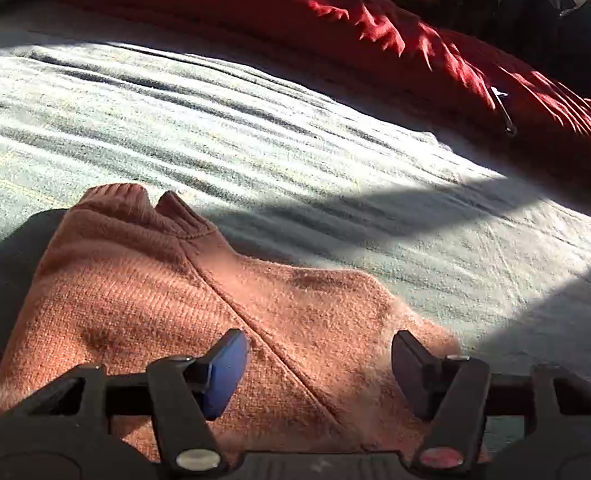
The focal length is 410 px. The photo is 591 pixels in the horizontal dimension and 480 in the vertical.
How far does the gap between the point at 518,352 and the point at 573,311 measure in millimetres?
156

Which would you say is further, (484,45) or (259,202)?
(484,45)

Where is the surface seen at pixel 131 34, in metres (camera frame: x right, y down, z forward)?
(-0.266, -0.326, 0.564)

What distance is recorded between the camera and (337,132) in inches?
20.18

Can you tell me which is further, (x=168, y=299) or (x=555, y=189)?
(x=555, y=189)

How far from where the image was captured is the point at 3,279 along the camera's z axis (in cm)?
21.2

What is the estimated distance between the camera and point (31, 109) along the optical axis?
0.349 m

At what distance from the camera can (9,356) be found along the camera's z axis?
135mm

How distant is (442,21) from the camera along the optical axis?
1.552m

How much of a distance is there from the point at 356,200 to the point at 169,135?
7.84 inches

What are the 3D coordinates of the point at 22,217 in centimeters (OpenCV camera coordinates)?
(-19.9, -1.6, 25.3)

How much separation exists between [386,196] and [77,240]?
1.056 feet

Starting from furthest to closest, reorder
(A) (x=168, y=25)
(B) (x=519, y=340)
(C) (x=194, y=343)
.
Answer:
(A) (x=168, y=25)
(B) (x=519, y=340)
(C) (x=194, y=343)

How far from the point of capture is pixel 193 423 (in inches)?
2.85

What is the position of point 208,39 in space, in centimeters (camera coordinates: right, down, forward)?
(-15.1, -33.8, 62.8)

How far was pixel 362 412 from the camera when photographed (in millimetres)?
175

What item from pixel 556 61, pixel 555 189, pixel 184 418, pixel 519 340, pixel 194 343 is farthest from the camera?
pixel 556 61

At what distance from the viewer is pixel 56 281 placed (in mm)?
168

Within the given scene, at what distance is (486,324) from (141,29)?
65.4 centimetres

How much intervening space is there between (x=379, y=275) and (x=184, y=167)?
19.7cm

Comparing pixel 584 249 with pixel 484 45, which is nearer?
pixel 584 249

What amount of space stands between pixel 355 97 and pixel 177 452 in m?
0.647

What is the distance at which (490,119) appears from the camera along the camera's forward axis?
702 millimetres
